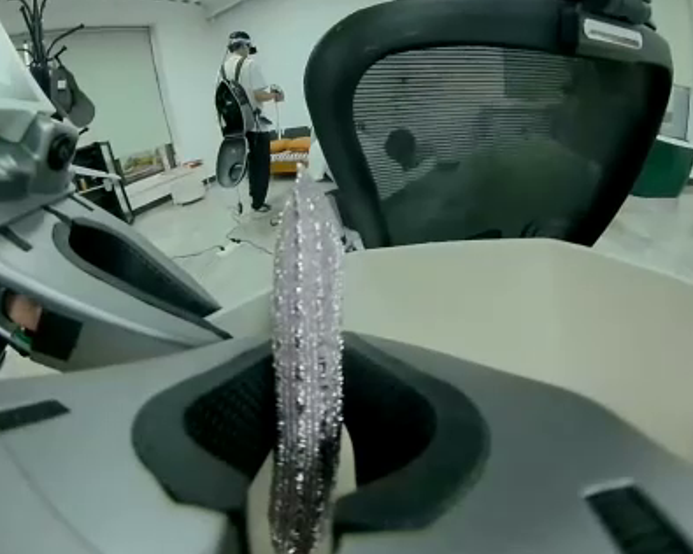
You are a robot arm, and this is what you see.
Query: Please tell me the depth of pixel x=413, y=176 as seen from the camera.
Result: Maybe 25.0cm.
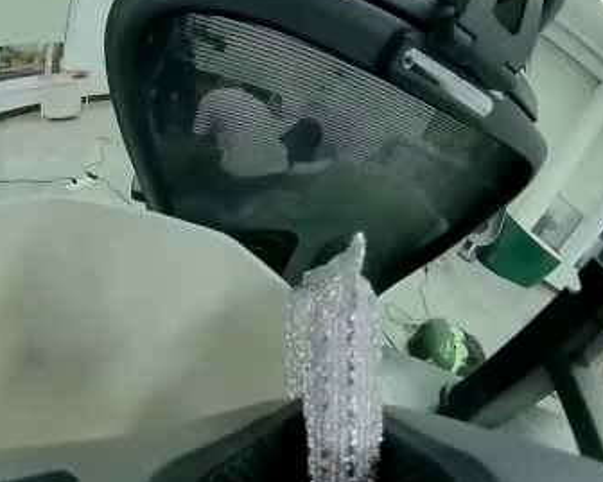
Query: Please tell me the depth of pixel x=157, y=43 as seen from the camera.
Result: Maybe 17.8cm.
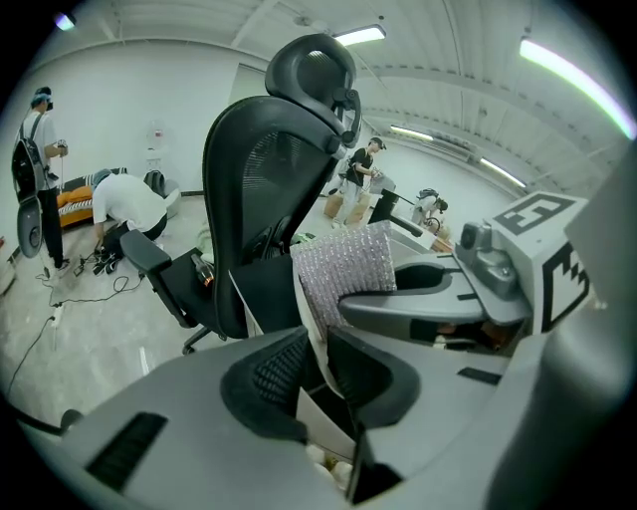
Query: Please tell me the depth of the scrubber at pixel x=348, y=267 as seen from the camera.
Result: Maybe 11.6cm.
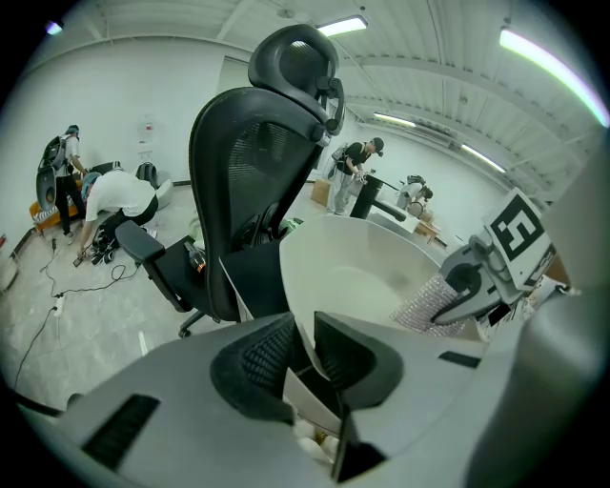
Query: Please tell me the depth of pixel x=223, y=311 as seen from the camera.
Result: Maybe 36.4cm.
